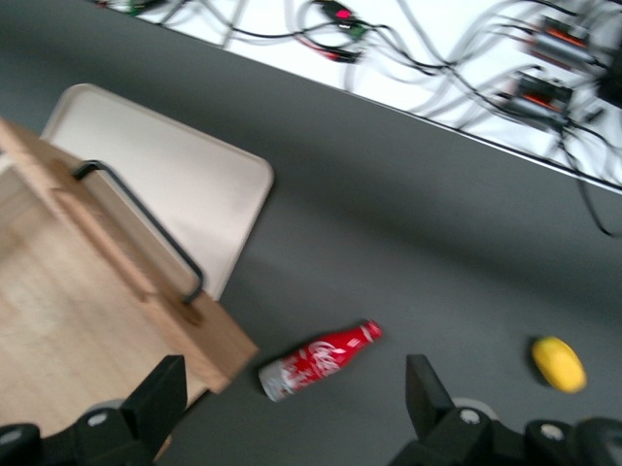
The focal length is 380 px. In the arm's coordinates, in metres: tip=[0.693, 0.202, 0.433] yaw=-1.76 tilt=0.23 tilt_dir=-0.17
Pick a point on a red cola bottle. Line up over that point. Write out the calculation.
Red cola bottle: at (321, 358)
Where the gripper would land: (313, 294)
Error right in the picture ≈ 0.010 m
Error up in the picture ≈ -0.091 m
Picture right, in the arm's axes = (cos(yaw), sin(yaw)) = (cos(-1.76), sin(-1.76)) = (-0.188, -0.982)
Picture up, in the arm's axes = (-sin(yaw), cos(yaw)) = (0.982, -0.188)
Move = error right × picture right + error up × picture up = 0.010 × (-0.188, -0.982) + (-0.091) × (0.982, -0.188) = (-0.091, 0.007) m
Goal = tip + move = (0.693, 0.202) + (-0.091, 0.007) = (0.602, 0.209) m
Length of the move = √((-0.091)² + 0.007²) = 0.091 m
Lined up before the move (within 0.02 m)? 0.091 ≥ 0.02, so no
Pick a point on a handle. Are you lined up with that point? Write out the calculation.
Handle: at (89, 165)
Where the gripper would land: (313, 294)
Error right in the picture ≈ -0.203 m
Error up in the picture ≈ 0.141 m
Picture right, in the arm's axes = (cos(yaw), sin(yaw)) = (cos(-1.76), sin(-1.76)) = (-0.188, -0.982)
Picture up, in the arm's axes = (-sin(yaw), cos(yaw)) = (0.982, -0.188)
Move = error right × picture right + error up × picture up = -0.203 × (-0.188, -0.982) + 0.141 × (0.982, -0.188) = (0.177, 0.173) m
Goal = tip + move = (0.693, 0.202) + (0.177, 0.173) = (0.870, 0.375) m
Length of the move = √(0.177² + 0.173²) = 0.248 m
Lined up (within 0.02 m)? 0.248 ≥ 0.02, so no
